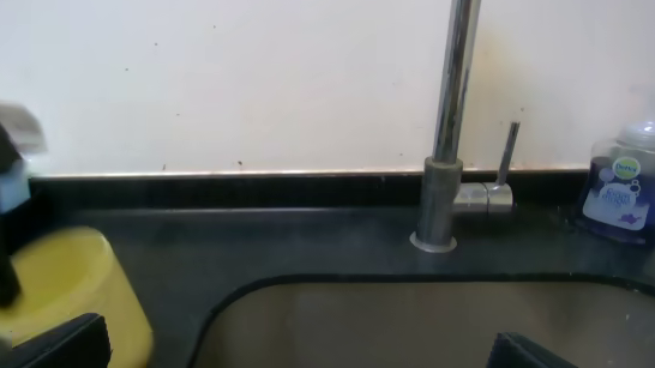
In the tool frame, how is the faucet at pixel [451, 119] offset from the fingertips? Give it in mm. right by 141 millimetres / down by 28 millimetres / forward by 303 millimetres
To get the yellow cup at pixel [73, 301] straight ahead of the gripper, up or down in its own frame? down
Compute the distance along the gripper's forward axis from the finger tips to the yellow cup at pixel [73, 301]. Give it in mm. approximately 90 millimetres
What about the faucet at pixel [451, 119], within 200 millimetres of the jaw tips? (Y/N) N
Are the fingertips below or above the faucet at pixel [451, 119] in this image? below
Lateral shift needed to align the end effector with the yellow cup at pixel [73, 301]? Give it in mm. left by 123 millimetres
